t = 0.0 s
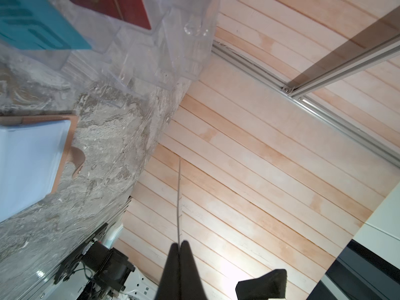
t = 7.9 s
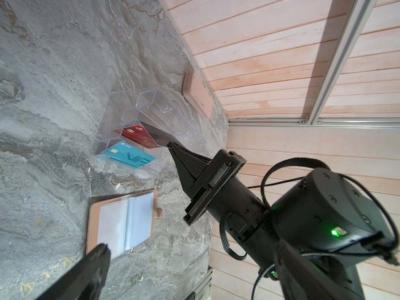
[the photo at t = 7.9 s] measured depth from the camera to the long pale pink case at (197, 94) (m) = 0.480
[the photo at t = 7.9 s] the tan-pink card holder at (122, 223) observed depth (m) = 0.294
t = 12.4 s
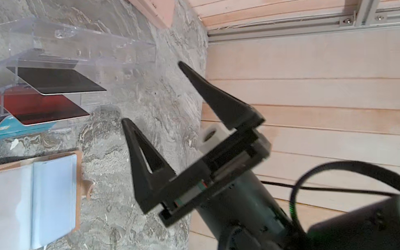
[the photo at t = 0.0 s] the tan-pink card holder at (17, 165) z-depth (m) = 0.124
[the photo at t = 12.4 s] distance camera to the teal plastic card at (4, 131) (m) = 0.242
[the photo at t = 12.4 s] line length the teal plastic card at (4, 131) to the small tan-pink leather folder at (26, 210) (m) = 0.088
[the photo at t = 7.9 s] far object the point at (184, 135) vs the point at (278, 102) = point at (278, 102)
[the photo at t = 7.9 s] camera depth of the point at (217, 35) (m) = 0.467
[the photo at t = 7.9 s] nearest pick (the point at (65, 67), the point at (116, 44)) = point at (65, 67)
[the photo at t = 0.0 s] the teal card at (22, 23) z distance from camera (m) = 0.074
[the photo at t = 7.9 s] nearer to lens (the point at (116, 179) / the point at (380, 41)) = point at (116, 179)
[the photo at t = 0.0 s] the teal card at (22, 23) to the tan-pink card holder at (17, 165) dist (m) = 0.109
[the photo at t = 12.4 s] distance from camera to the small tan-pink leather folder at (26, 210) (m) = 0.274
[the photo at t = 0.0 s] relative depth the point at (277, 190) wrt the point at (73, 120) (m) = 0.619
